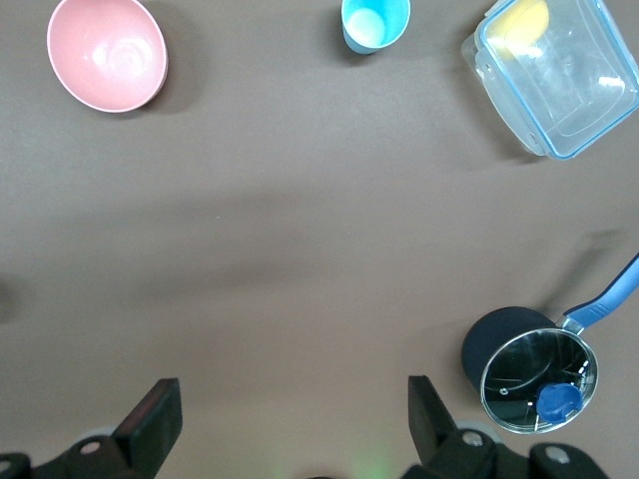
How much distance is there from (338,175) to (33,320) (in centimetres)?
51.3

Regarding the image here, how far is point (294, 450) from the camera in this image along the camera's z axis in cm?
66.0

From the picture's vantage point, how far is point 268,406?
63.7cm

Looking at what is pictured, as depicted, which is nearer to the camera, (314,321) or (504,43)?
(504,43)

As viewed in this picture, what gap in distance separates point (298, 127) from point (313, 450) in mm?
534

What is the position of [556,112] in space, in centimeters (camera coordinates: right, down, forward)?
(31.1, -17.1, 50.8)

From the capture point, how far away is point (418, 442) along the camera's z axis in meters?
0.13

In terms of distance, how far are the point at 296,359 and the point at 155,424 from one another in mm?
508

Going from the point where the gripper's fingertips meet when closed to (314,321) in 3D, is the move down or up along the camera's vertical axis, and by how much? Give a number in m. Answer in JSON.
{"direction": "down", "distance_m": 0.066}

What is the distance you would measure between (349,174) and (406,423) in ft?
1.42

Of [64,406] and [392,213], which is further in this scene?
[64,406]

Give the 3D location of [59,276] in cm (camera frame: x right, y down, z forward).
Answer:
(-39.0, 5.3, 56.9)

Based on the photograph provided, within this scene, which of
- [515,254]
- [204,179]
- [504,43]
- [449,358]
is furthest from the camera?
[449,358]

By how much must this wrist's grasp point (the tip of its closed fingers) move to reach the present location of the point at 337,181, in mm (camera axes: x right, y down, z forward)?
(34, -145, 386)

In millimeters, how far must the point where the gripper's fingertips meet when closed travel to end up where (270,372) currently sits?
487

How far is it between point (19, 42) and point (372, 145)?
47.6cm

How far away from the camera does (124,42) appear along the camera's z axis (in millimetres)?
487

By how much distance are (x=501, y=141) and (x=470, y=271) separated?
7.73 inches

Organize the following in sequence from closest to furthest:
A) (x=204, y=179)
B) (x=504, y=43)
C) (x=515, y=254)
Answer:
(x=504, y=43) → (x=204, y=179) → (x=515, y=254)

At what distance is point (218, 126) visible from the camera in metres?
0.53

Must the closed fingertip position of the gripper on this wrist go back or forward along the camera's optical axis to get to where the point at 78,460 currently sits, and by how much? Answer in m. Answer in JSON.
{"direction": "back", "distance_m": 0.066}

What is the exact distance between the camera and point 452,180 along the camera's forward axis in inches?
21.86

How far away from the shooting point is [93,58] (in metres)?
0.48

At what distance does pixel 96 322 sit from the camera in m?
0.59

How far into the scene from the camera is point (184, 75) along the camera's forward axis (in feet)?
1.67

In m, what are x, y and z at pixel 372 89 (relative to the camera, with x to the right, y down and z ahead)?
(0.069, -0.205, 0.521)

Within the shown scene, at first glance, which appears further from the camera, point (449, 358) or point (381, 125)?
point (449, 358)
